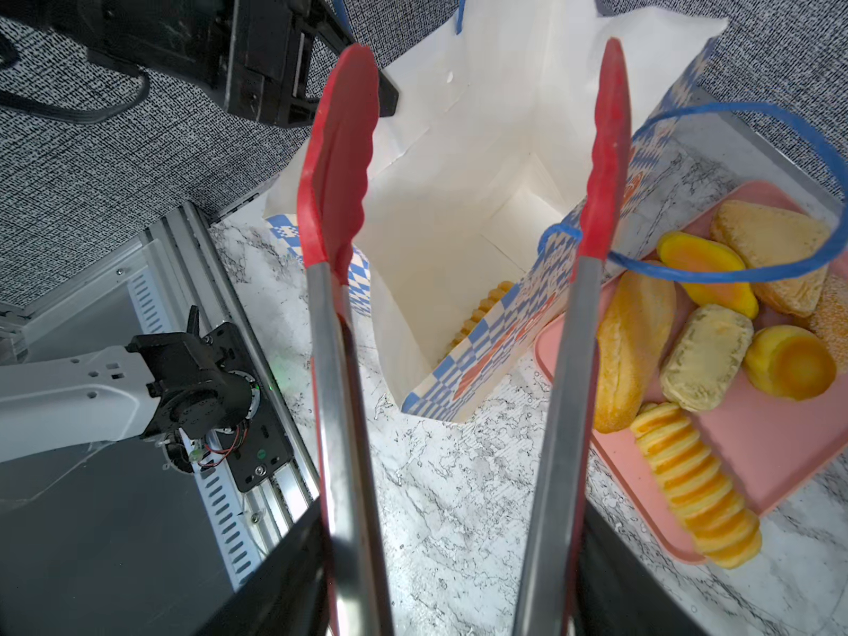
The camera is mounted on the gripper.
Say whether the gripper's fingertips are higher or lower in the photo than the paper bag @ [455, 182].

In the photo, the gripper's fingertips appear lower than the paper bag @ [455, 182].

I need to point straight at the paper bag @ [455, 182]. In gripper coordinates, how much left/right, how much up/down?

You'd move 0.7 centimetres right and 3.2 centimetres up.

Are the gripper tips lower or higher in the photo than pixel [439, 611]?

In the photo, the gripper tips appear higher than pixel [439, 611].

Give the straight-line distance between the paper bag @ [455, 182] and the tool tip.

It measures 30.0 centimetres.

